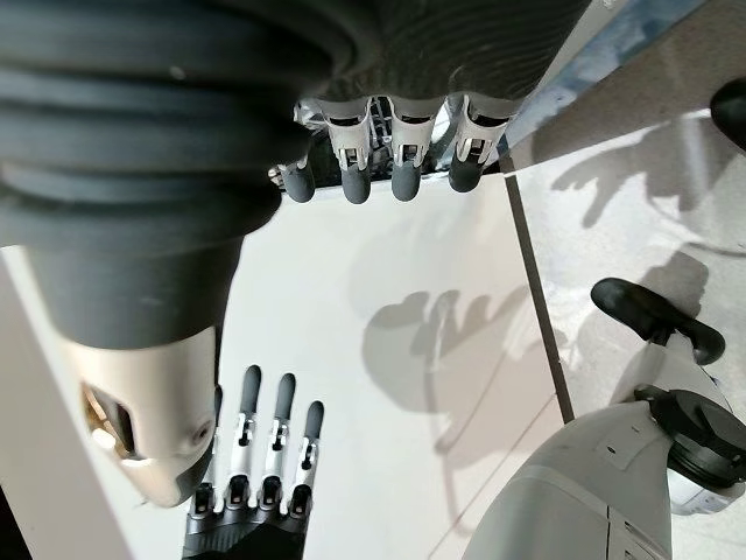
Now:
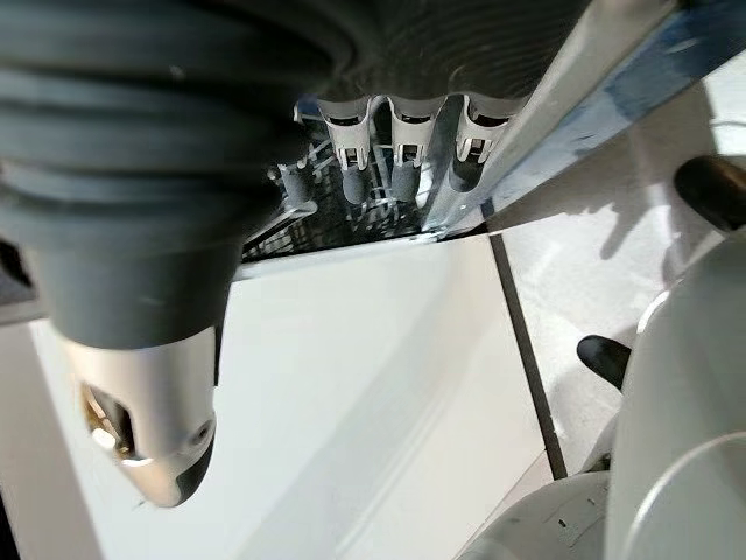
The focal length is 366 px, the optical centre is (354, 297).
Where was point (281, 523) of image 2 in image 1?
hidden
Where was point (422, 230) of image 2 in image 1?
[435, 169]
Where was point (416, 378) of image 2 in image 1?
[433, 324]
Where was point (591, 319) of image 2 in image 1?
[608, 261]
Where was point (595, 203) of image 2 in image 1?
[619, 136]
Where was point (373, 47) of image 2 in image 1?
on the gripper
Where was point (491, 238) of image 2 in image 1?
[506, 179]
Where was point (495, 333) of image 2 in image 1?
[510, 278]
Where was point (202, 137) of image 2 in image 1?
on the gripper
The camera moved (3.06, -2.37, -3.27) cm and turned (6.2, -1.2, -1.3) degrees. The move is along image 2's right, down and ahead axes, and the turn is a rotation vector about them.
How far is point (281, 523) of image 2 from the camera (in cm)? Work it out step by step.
In image 1: hidden, so can't triangulate
Depth by eye ~ 40.9 cm
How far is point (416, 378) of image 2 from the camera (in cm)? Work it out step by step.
In image 1: (433, 324)
Lens distortion: small
Without the rotation = (433, 324) rotated by (-6.2, 1.2, 1.3) degrees = (441, 366)
Parallax in x = 441 - 416 = 25 px
Pixels from centre = 441 - 354 = 87 px
Depth = (focal length * move right - pixels from centre * move ahead) / parallax = (366 * 3.06 - 87 * (-3.27)) / 25 = (1119.96 - (-284.49)) / 25 = 1404.45 / 25 = 56.2 cm
